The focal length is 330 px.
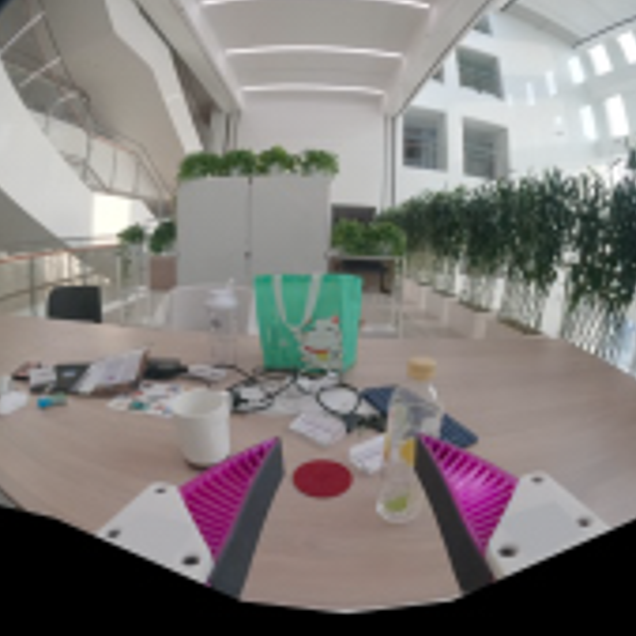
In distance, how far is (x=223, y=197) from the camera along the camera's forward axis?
3.00 m

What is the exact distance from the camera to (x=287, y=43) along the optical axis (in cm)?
524.2

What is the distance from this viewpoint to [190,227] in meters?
3.04

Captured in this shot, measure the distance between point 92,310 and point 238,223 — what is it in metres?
1.79

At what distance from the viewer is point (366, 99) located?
7.26 metres

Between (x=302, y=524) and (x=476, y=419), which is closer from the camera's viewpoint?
(x=302, y=524)

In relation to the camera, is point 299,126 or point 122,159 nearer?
point 122,159

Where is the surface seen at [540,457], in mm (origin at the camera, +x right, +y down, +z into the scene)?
(381, 248, 439)

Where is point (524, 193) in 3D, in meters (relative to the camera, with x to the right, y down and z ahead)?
(1.898, -1.164, 2.458)

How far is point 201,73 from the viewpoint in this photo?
17.403ft

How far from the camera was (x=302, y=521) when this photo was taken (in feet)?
1.19

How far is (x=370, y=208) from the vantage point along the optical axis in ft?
25.19

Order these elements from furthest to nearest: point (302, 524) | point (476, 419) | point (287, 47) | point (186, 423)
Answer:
point (287, 47), point (476, 419), point (186, 423), point (302, 524)

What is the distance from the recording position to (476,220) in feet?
11.21

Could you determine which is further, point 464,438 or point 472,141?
point 472,141

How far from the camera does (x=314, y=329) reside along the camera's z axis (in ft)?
2.69

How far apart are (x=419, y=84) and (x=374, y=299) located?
595.3cm

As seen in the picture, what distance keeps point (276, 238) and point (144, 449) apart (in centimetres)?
278.9

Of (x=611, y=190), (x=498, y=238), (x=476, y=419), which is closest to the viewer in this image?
(x=476, y=419)

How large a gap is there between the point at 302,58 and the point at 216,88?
7.021 ft

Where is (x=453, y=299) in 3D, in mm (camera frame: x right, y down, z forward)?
(1765, -247, 4058)

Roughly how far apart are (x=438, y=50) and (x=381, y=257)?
16.724 feet

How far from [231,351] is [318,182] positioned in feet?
8.42
